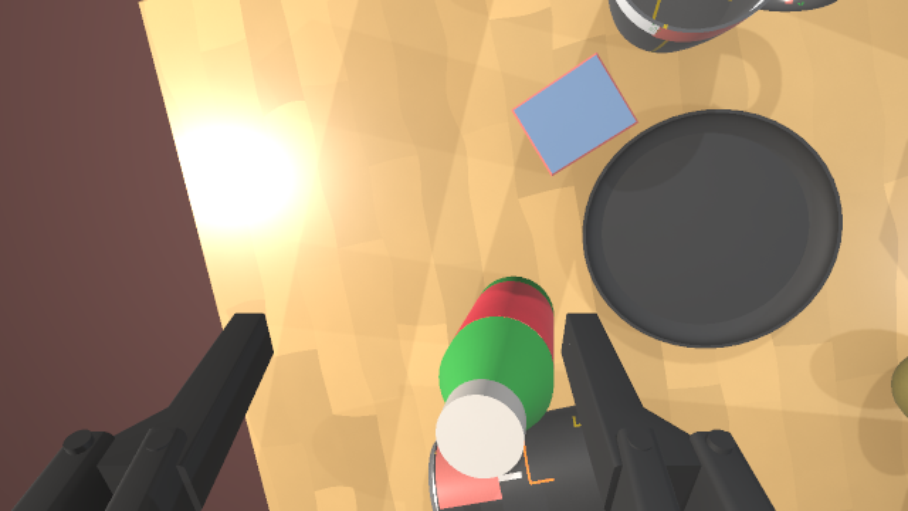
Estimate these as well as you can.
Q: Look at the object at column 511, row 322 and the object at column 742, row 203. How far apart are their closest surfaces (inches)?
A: About 1 inch
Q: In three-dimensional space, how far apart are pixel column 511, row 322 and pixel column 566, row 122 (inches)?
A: About 3 inches
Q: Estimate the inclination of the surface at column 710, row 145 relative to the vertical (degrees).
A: About 90°
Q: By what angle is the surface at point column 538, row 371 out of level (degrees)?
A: About 69°
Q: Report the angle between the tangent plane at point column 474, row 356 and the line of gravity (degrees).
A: About 21°
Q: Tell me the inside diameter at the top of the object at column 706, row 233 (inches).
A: About 5 inches
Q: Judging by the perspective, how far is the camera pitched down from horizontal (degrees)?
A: About 76°
